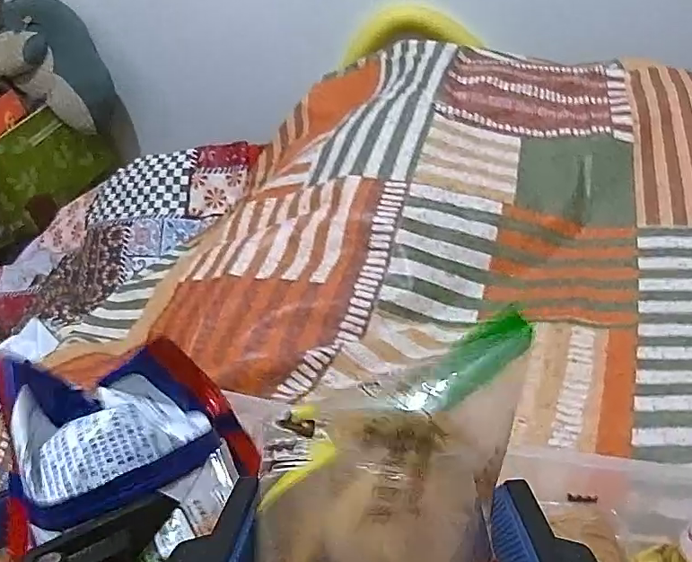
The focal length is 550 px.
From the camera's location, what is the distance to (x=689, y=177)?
1.358 ft

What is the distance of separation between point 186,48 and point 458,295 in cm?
135.6

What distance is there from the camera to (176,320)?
17.16 inches

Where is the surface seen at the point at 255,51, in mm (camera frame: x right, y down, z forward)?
(-250, -634, 1424)

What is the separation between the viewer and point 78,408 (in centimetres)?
16.2

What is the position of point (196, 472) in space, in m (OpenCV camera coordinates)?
(-0.049, 0.060, 0.166)

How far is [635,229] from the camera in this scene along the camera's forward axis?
1.332 ft

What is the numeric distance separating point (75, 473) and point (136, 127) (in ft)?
5.59

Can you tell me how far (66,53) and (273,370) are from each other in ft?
4.88

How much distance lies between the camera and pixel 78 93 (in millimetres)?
1409

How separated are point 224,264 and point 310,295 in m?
0.10

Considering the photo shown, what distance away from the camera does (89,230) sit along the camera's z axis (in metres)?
0.97

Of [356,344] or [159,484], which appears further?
[356,344]

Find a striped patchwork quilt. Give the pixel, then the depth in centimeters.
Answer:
[569, 232], 42.5 centimeters

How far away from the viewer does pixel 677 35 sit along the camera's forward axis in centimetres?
110.8

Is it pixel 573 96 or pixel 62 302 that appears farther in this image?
pixel 62 302

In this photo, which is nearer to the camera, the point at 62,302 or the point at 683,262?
the point at 683,262

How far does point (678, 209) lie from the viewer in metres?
0.40
